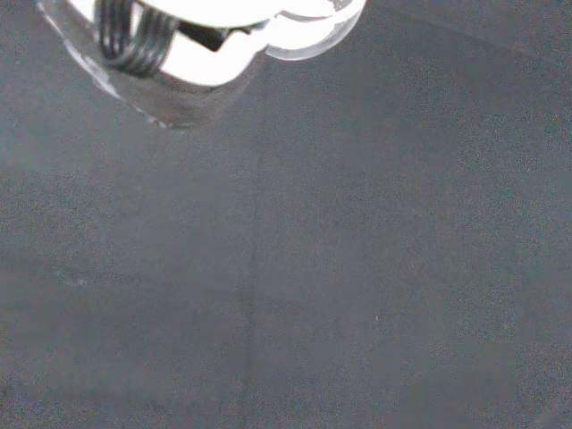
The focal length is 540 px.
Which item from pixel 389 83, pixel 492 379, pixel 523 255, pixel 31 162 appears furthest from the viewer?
pixel 389 83

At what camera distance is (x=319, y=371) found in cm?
33.2

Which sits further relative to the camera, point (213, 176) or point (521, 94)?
point (521, 94)

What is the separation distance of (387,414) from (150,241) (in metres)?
0.179

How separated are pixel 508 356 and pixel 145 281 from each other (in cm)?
25.5

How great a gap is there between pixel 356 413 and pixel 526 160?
0.311m

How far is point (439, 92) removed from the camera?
0.524 metres

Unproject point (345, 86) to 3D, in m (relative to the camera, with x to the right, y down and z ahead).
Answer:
(0.050, -0.114, 0.481)

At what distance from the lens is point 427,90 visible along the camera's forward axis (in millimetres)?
519

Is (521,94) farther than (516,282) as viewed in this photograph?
Yes

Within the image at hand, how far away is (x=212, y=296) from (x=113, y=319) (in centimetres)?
5.8

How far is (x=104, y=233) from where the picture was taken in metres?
0.331

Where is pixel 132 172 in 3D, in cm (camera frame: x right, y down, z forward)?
(-10.3, -2.8, 36.1)

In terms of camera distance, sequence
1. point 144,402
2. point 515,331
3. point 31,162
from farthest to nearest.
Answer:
point 515,331, point 31,162, point 144,402

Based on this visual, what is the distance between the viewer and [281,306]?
346 millimetres

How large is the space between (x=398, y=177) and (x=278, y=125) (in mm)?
106

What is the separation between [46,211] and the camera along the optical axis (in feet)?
1.070

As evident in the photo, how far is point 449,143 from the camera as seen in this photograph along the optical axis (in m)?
0.488

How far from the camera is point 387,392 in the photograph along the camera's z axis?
340 mm

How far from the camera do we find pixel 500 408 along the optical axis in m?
0.362

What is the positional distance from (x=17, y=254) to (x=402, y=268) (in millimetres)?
250

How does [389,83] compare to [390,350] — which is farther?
[389,83]

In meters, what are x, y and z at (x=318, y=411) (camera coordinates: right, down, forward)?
(0.017, 0.114, 0.319)
